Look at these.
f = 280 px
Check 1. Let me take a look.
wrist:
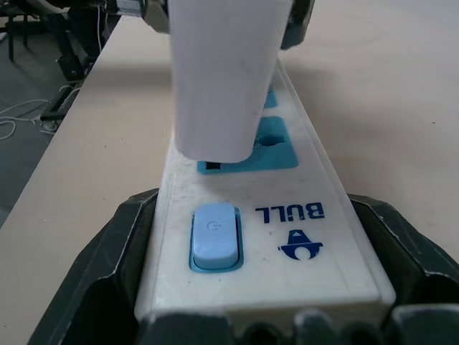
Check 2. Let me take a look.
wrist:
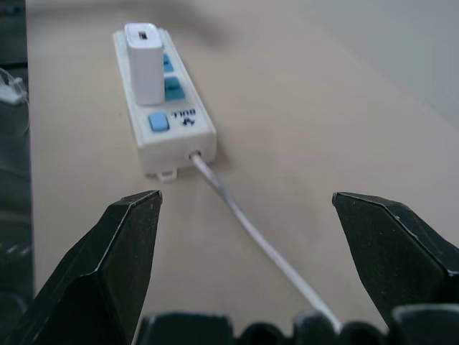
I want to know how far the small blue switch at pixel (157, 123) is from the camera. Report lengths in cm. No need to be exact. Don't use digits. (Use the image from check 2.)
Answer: Twenty-one centimetres
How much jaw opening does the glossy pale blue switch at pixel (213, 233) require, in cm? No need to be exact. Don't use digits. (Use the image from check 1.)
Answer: One centimetre
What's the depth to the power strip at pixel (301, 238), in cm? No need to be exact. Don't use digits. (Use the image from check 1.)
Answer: Seven centimetres
